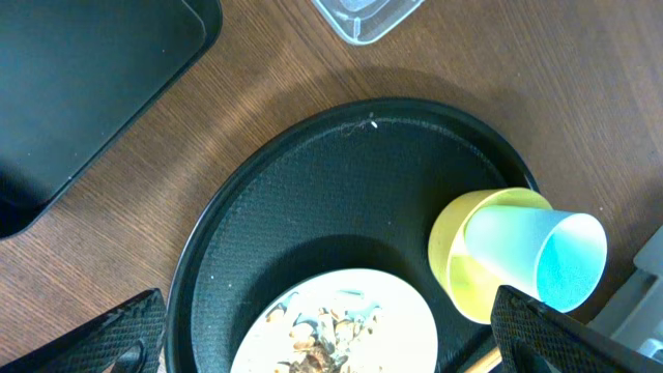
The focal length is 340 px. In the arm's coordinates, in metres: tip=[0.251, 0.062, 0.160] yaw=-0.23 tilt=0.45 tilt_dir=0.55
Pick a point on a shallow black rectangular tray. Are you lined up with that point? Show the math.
Shallow black rectangular tray: at (95, 55)
Spot straight below the gripper: (258, 199)
Offset right in the picture ~ -0.098 m
Offset up in the picture ~ 0.098 m
Picture right, in the arm's axes = (cos(yaw), sin(yaw)) = (cos(-0.23), sin(-0.23)) = (0.974, -0.228)
Picture up, in the arm's axes = (-sin(yaw), cos(yaw)) = (0.228, 0.974)
Move = offset right * picture right + offset up * picture up = -0.098 * (0.974, -0.228) + 0.098 * (0.228, 0.974) = (-0.073, 0.118) m
Target = tip + move = (0.251, 0.062) + (-0.073, 0.118) = (0.178, 0.180) m
Length of the move = sqrt((-0.073)**2 + 0.118**2) = 0.139 m
Lined up (within 0.02 m)? 0.139 >= 0.02, so no
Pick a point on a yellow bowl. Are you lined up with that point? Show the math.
Yellow bowl: at (470, 284)
Spot straight below the gripper: (258, 199)
Offset right in the picture ~ 0.188 m
Offset up in the picture ~ -0.085 m
Picture right, in the arm's axes = (cos(yaw), sin(yaw)) = (cos(-0.23), sin(-0.23)) = (0.974, -0.228)
Picture up, in the arm's axes = (-sin(yaw), cos(yaw)) = (0.228, 0.974)
Move = offset right * picture right + offset up * picture up = 0.188 * (0.974, -0.228) + (-0.085) * (0.228, 0.974) = (0.164, -0.126) m
Target = tip + move = (0.251, 0.062) + (0.164, -0.126) = (0.415, -0.064) m
Length of the move = sqrt(0.164**2 + (-0.126)**2) = 0.207 m
Lined up (within 0.02 m)? 0.207 >= 0.02, so no
